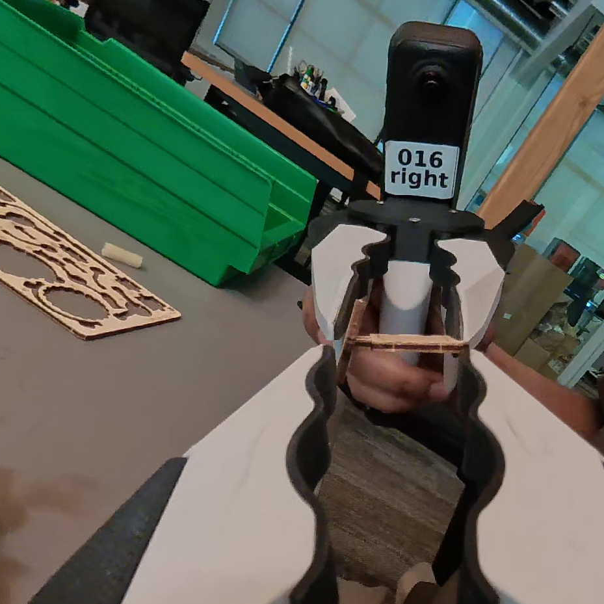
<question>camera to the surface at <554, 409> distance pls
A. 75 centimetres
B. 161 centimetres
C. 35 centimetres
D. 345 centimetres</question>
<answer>C</answer>
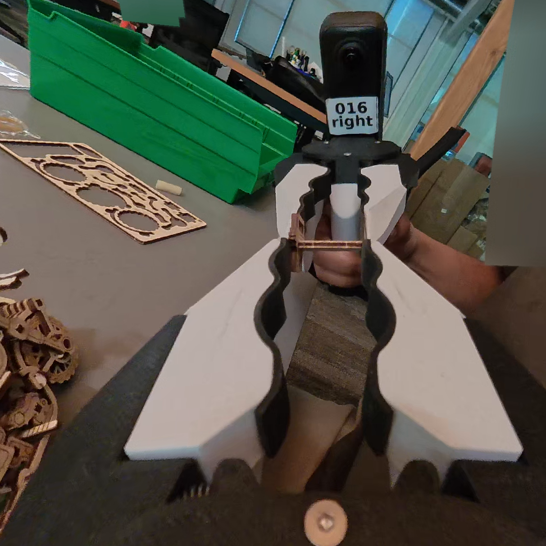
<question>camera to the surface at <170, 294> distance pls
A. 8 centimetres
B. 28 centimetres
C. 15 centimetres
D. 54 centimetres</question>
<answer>B</answer>
